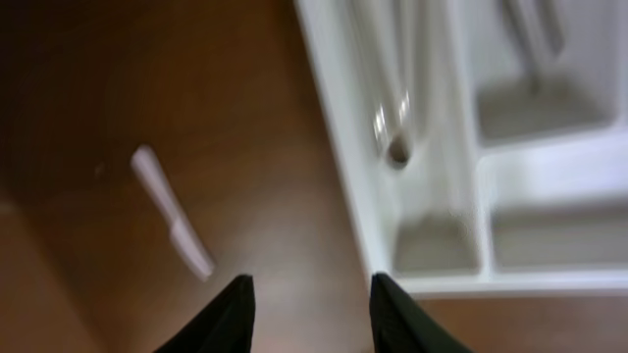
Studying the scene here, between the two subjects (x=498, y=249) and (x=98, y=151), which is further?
(x=98, y=151)

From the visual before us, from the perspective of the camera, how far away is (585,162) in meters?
0.239

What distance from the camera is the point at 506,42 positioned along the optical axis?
8.91 inches

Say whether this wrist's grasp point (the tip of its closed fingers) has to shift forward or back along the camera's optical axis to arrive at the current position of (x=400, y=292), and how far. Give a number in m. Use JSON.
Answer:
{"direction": "back", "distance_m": 0.018}

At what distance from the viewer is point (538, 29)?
218 mm

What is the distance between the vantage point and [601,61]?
20.3 centimetres

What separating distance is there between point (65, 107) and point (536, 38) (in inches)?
18.85

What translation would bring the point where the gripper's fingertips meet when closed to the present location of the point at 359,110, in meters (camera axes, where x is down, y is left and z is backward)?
(-0.088, -0.037, -0.164)

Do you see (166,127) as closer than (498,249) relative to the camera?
No

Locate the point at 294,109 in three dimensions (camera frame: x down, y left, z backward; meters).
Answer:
(-0.062, 0.019, -0.293)

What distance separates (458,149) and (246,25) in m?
0.210

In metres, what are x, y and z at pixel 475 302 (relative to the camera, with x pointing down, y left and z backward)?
(0.122, -0.156, -0.308)

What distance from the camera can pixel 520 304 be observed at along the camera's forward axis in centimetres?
29.5

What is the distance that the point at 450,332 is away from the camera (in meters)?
0.329

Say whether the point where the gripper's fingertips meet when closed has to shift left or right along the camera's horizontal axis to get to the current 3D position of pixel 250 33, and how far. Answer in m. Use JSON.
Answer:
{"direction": "left", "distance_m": 0.056}

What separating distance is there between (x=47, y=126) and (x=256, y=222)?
0.298 m

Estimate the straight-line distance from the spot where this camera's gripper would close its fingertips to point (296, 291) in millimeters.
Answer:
292

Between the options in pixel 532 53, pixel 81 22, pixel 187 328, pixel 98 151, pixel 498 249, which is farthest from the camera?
pixel 98 151

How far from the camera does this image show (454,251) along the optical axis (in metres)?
0.281

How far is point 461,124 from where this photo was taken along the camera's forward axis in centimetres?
25.2

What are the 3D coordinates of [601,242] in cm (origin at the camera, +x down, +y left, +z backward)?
(5.1, -22.1, -24.3)

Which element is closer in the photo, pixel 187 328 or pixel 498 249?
pixel 187 328

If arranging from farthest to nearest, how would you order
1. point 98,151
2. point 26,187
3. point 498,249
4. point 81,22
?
point 26,187 > point 98,151 > point 81,22 > point 498,249

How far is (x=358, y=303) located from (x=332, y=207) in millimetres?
118

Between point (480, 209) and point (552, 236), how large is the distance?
0.059 m

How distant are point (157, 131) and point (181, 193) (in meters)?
0.074

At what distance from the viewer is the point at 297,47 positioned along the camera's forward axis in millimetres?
273
